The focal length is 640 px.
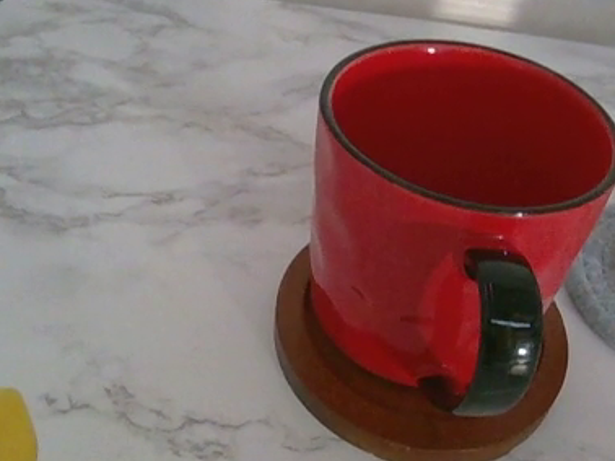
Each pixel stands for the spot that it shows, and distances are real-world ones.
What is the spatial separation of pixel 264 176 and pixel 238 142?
0.030 m

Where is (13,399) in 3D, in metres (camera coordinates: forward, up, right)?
(0.095, -0.025, -0.043)

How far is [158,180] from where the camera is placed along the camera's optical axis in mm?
297

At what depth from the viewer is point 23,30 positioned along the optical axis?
391 millimetres

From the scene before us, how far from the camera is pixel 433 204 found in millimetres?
152

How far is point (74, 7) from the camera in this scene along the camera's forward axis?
41.7 centimetres

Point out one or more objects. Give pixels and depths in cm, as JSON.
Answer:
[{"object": "brown wooden coaster", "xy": [397, 401], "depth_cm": 20.7}, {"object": "red cup", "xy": [454, 222], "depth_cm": 15.3}]

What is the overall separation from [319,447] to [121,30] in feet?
0.979

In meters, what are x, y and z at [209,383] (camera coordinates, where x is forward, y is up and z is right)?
(0.220, -0.052, -0.033)

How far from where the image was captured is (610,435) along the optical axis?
0.214m

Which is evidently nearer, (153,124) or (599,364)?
(599,364)

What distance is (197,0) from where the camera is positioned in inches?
17.26

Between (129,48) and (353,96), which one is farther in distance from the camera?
(129,48)

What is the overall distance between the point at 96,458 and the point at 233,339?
2.37 inches

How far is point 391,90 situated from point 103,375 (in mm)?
137

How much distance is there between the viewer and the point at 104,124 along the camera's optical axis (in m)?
0.326

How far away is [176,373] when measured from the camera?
0.223m

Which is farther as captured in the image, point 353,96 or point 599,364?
point 599,364
